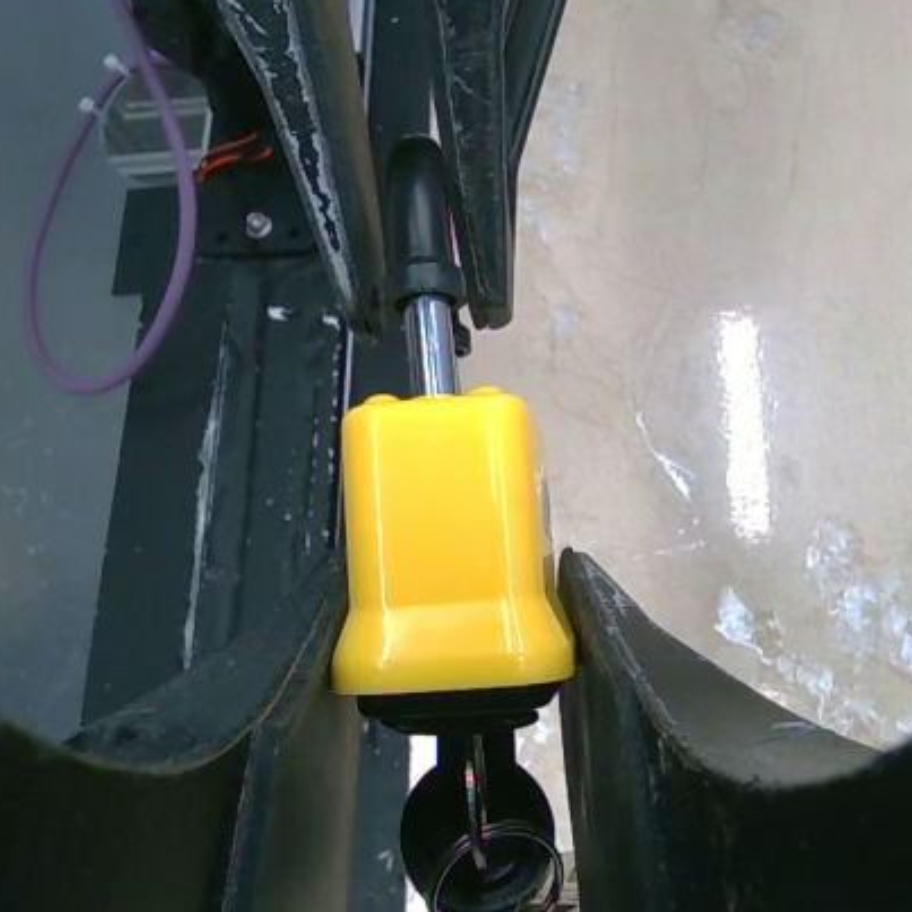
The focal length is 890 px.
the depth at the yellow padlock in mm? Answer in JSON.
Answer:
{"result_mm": 101}
